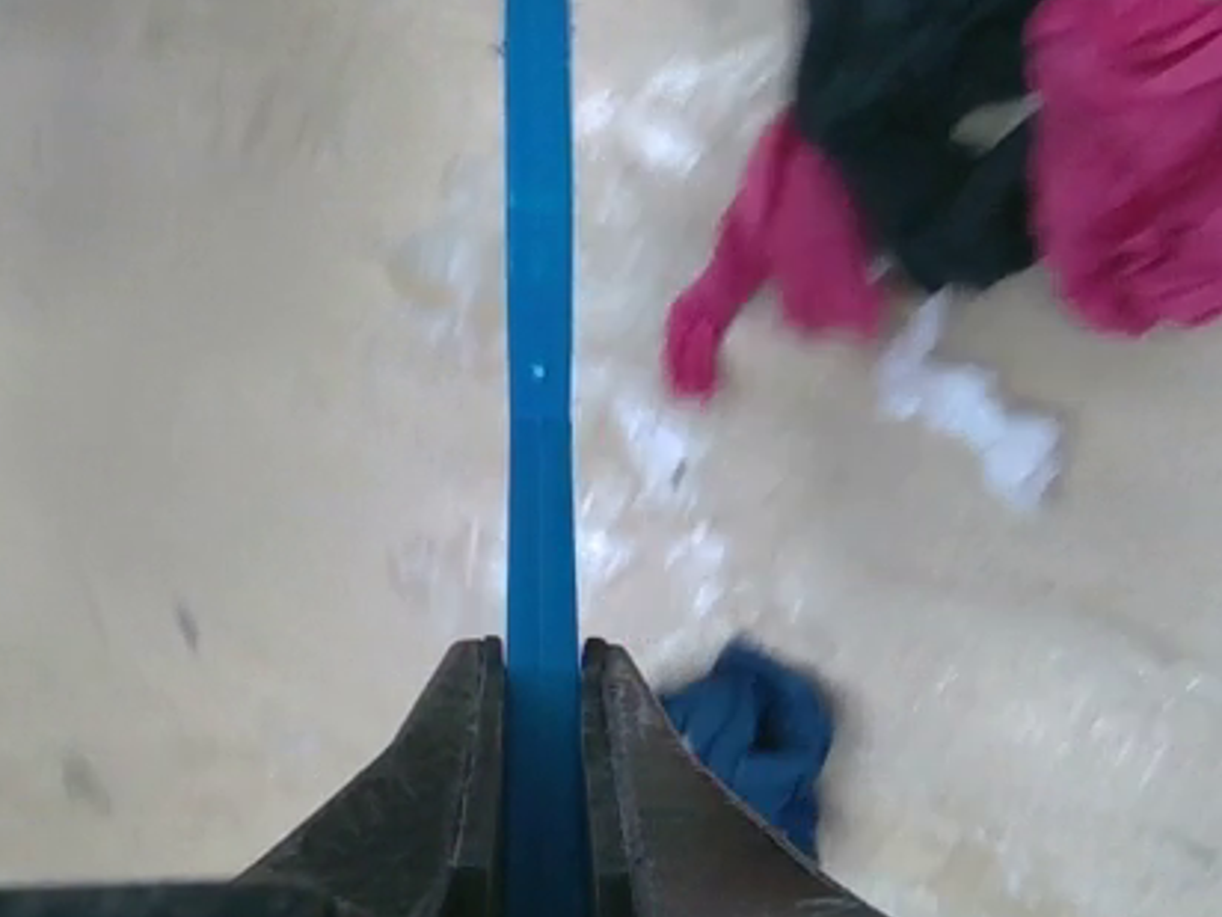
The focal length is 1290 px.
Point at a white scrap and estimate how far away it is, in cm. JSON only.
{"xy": [938, 396], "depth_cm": 28.6}
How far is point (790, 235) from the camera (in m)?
0.270
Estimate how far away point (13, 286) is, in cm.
40.4
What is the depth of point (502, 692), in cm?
12.2
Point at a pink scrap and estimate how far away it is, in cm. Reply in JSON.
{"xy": [1184, 164], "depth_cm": 23.6}
